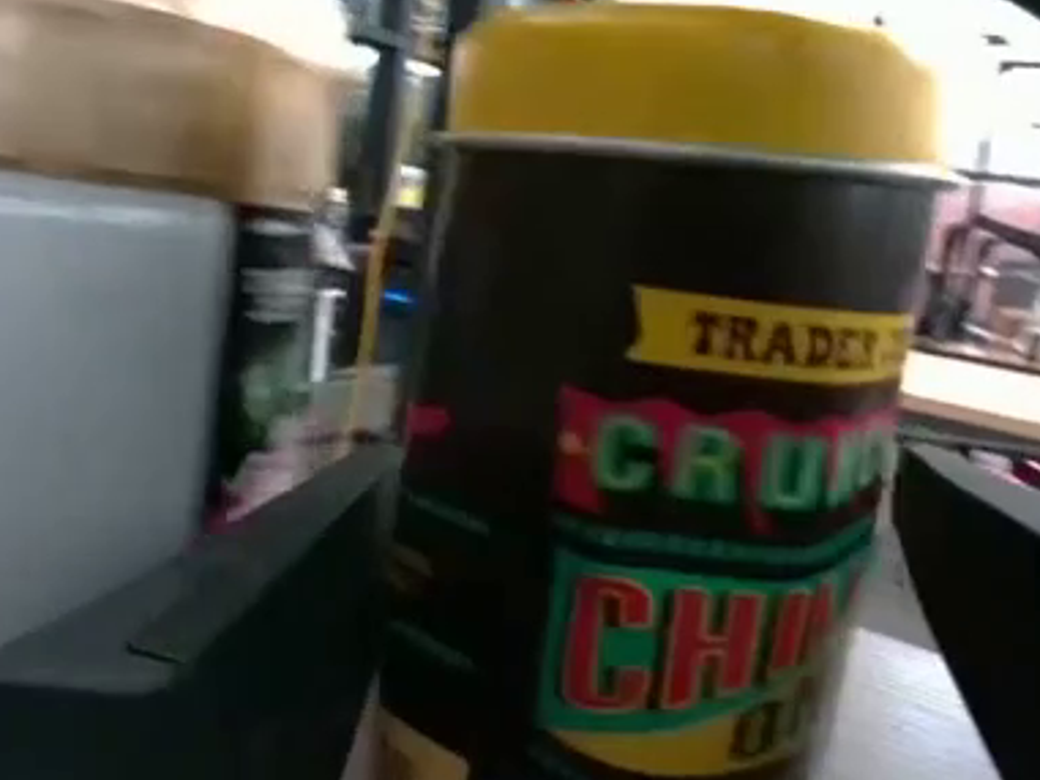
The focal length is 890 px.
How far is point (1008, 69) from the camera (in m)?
3.502
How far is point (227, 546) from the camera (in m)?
0.076
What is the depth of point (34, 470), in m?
0.083
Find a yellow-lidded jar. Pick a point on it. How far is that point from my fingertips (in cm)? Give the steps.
Where the fingertips would meet: pixel (657, 482), depth ~ 10.9 cm
Yellow-lidded jar: pixel (681, 385), depth ~ 7.3 cm
Ahead = object depth - fingertip depth = 7.3 - 10.9 = -3.6 cm
Right of the fingertips ~ -0.2 cm
Down from the fingertips ~ -1.4 cm
Straight-line distance = sqrt(ahead**2 + right**2 + down**2) = sqrt((-3.6)**2 + (-0.2)**2 + (-1.4)**2) = 3.9 cm
